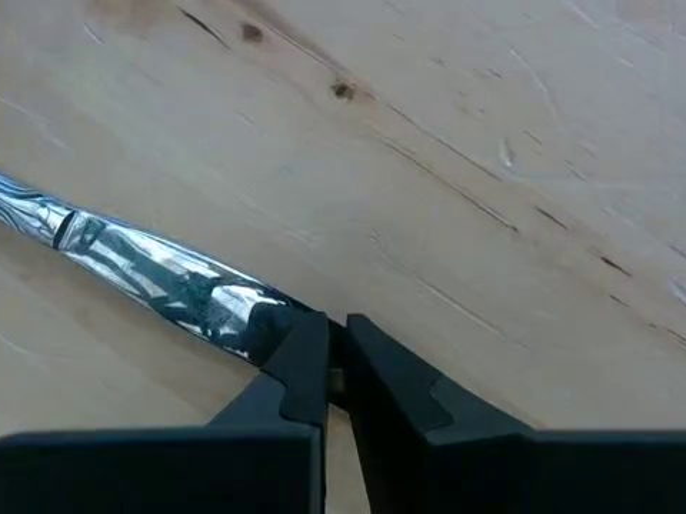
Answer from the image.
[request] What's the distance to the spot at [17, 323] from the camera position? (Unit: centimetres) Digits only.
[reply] 11
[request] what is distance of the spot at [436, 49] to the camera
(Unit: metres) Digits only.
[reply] 0.10
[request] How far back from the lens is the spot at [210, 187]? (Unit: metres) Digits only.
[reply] 0.11
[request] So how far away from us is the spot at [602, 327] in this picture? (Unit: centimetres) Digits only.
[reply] 11
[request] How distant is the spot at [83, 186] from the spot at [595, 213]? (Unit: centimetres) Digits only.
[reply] 12
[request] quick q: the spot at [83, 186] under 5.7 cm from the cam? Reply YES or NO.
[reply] NO.
